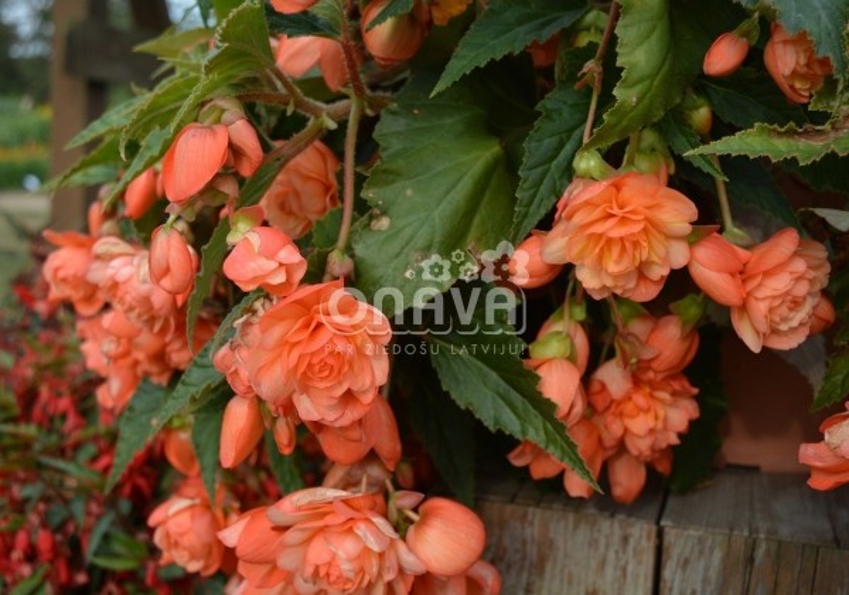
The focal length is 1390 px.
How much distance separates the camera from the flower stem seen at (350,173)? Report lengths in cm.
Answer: 68.2 centimetres from the camera.
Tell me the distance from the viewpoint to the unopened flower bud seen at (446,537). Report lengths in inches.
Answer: That's 25.5 inches.
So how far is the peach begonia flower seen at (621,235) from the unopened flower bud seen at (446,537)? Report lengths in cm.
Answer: Around 16.5 centimetres.
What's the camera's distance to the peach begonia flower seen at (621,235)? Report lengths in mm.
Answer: I'd estimate 600 millimetres.
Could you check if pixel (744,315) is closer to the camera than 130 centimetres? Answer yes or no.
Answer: Yes
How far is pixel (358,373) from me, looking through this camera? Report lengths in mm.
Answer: Close to 600 millimetres.
